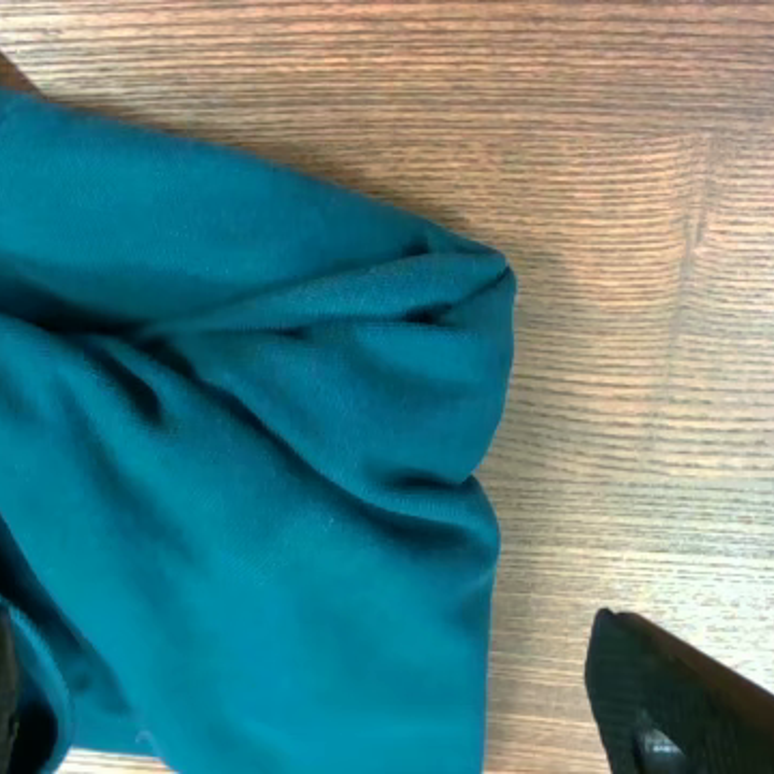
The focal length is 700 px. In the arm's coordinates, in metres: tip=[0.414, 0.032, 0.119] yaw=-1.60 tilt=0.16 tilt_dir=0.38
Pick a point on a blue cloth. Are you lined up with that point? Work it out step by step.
Blue cloth: at (74, 375)
Going straight down, the gripper lands at: (341, 433)
Gap right in the picture ~ -0.071 m
Gap up in the picture ~ 0.011 m
Picture right, in the arm's axes = (cos(yaw), sin(yaw)) = (cos(-1.60), sin(-1.60)) = (-0.029, -1.000)
Picture up, in the arm's axes = (-sin(yaw), cos(yaw)) = (1.000, -0.029)
Move = gap right * picture right + gap up * picture up = -0.071 * (-0.029, -1.000) + 0.011 * (1.000, -0.029) = (0.013, 0.071) m
New position = tip + move = (0.414, 0.032) + (0.013, 0.071) = (0.427, 0.103) m
Distance to move = sqrt(0.013**2 + 0.071**2) = 0.072 m
Lined up (within 0.02 m)? 0.072 >= 0.02, so no
